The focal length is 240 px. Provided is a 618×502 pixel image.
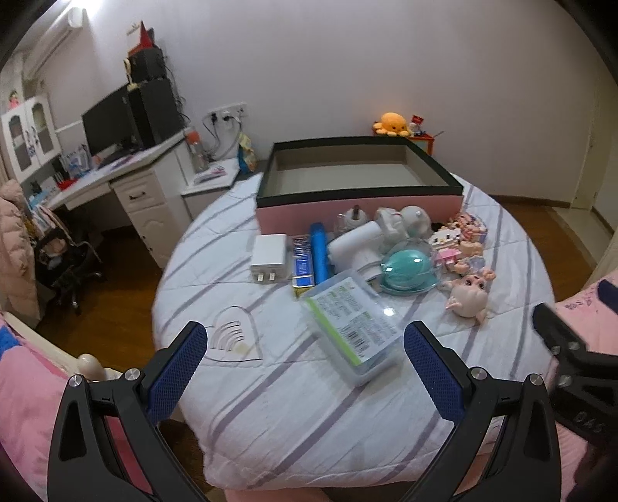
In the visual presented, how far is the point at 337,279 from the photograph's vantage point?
204mm

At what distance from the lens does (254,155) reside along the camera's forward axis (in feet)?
4.24

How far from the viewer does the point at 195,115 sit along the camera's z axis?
1171 mm

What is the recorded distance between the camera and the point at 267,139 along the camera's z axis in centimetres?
131.0

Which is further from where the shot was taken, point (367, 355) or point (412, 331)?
point (367, 355)

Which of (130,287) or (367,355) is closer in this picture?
(367,355)

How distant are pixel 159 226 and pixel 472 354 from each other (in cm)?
132.6

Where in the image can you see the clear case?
(353, 321)

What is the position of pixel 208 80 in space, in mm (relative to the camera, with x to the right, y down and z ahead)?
(-547, -1004, 1029)

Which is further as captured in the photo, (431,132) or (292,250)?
(431,132)

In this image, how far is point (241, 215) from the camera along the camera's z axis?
356 millimetres

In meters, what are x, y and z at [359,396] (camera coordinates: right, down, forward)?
(0.043, 0.107, 0.154)

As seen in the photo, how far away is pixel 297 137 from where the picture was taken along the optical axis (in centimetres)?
130.7

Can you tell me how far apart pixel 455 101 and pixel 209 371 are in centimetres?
174.9

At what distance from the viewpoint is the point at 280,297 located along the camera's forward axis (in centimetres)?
23.4

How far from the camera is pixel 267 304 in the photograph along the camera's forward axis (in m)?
0.23

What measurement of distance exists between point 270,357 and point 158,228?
3.938 feet

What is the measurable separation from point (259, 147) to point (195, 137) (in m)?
0.40
